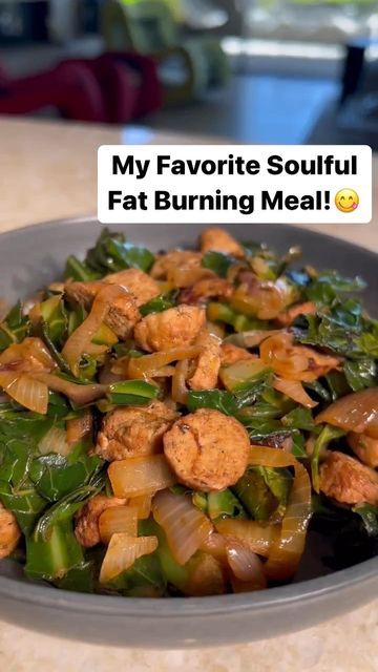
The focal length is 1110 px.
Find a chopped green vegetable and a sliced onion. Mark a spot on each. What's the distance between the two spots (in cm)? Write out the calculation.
Chopped green vegetable: pixel (117, 254), depth ≈ 49.7 cm
Sliced onion: pixel (292, 515), depth ≈ 38.0 cm
Gap across the image ≈ 11.9 cm
Depth gap = 49.7 - 38.0 = 11.7 cm
Distance = √(gap across the image² + depth gap²) = √(11.9² + 11.7²) = 16.7 cm
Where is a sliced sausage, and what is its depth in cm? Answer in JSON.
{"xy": [207, 449], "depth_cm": 37.2}
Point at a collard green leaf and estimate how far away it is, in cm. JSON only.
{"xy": [62, 474], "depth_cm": 39.1}
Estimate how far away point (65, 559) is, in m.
0.37
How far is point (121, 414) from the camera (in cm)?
39.3
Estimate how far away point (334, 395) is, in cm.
43.0
